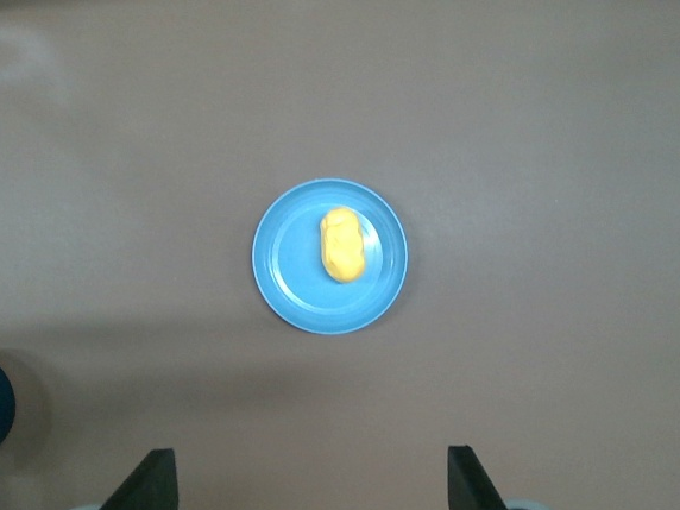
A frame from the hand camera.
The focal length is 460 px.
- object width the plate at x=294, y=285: 20 centimetres
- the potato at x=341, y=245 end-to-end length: 9 centimetres
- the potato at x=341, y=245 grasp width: 5 centimetres
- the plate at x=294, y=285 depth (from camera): 60 centimetres
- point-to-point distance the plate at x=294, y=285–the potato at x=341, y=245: 9 centimetres
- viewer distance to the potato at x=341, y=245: 55 centimetres
